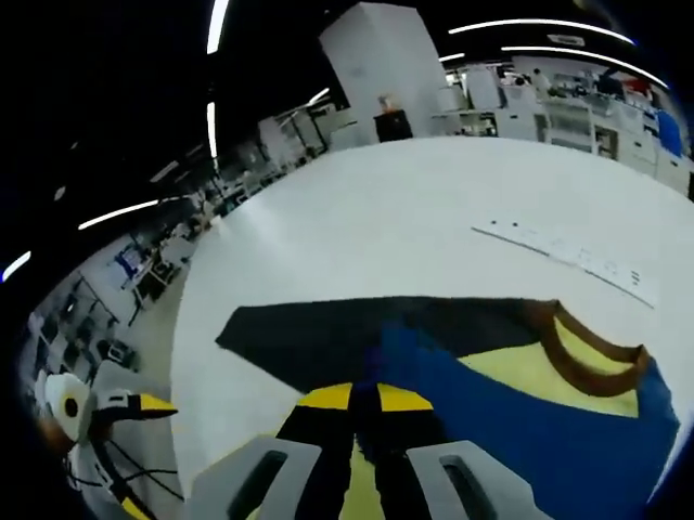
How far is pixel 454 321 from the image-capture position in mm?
207

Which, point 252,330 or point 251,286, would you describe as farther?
point 251,286

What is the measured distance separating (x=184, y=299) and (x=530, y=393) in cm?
79.7

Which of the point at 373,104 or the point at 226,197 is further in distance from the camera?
the point at 226,197

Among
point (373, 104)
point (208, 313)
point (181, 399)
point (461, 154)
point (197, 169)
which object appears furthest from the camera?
point (197, 169)

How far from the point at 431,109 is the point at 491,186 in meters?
2.42

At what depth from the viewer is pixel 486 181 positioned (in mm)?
397

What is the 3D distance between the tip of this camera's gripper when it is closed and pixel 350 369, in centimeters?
9.2

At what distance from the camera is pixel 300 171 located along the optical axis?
4.573ft

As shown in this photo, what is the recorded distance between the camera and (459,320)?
206 millimetres

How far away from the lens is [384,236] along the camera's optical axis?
36.9 centimetres

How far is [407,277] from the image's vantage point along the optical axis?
28.1 centimetres

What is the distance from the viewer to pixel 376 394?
98mm

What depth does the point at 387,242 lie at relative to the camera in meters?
0.36

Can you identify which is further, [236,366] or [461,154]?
[461,154]

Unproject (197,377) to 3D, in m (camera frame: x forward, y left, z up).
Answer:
(0.280, 0.263, -0.160)

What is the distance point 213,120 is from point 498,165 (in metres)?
5.09

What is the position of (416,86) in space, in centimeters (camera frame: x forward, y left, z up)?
(184.7, -63.6, 216.9)

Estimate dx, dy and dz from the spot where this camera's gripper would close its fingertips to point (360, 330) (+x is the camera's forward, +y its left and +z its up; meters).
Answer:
(0.116, 0.011, -0.001)

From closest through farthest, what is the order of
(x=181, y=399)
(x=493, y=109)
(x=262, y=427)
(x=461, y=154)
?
1. (x=262, y=427)
2. (x=181, y=399)
3. (x=461, y=154)
4. (x=493, y=109)

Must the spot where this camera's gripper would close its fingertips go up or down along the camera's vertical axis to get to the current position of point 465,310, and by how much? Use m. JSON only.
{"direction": "up", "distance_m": 0.024}

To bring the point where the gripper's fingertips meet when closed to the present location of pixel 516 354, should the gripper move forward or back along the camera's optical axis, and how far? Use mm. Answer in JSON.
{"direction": "forward", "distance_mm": 26}

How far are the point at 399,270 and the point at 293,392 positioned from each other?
0.643 feet

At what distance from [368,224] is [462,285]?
23.6 centimetres

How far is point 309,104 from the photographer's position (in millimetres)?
3921

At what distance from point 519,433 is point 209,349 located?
432 millimetres

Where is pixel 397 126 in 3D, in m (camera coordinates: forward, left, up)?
(2.110, -0.410, 1.687)
